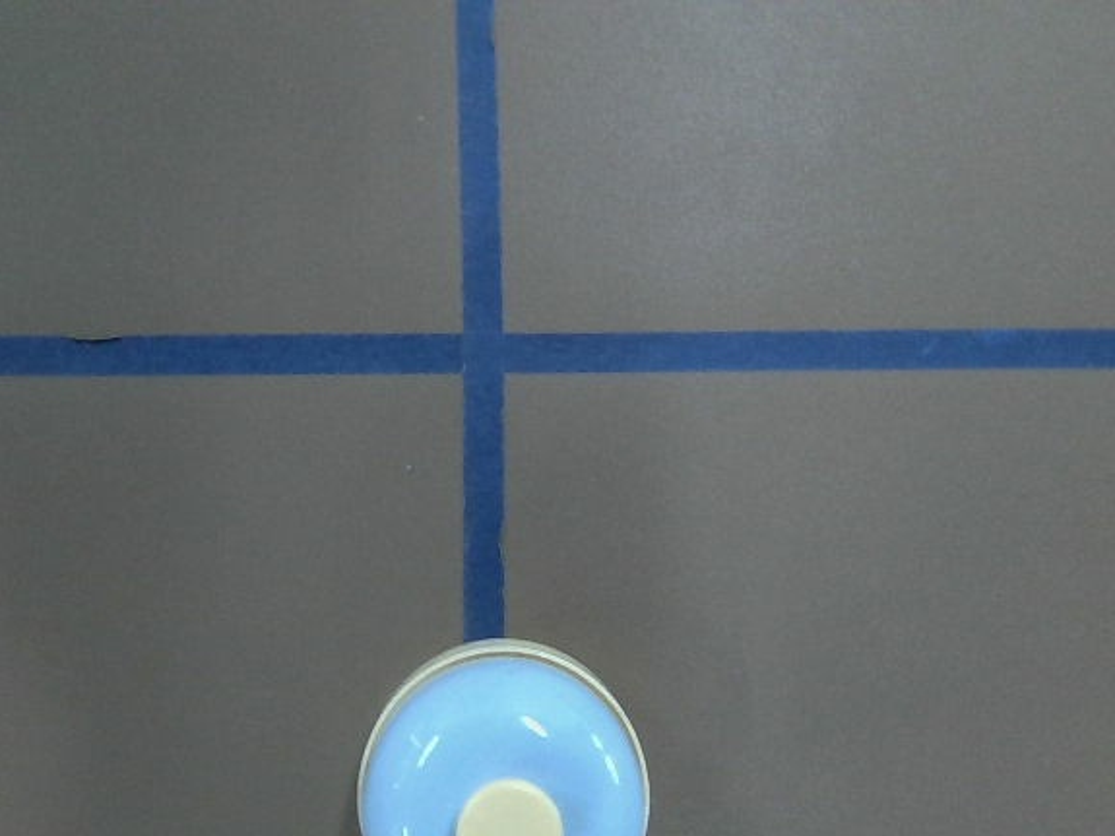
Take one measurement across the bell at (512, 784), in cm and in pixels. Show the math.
True span ≈ 5.9 cm
Endpoints: (357, 784), (646, 784)
Span in pixels = 646 − 357 = 289 px
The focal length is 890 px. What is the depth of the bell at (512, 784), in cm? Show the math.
Distance = focal length × true span ÷ span in pixels = 890 × 5.9 ÷ 289 = 18.2 cm
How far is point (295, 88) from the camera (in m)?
0.221
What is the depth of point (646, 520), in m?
0.211
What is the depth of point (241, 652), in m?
0.208
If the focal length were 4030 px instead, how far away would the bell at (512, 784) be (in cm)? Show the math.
Distance = focal length × true span ÷ span in pixels = 4030 × 5.9 ÷ 289 = 82.3 cm
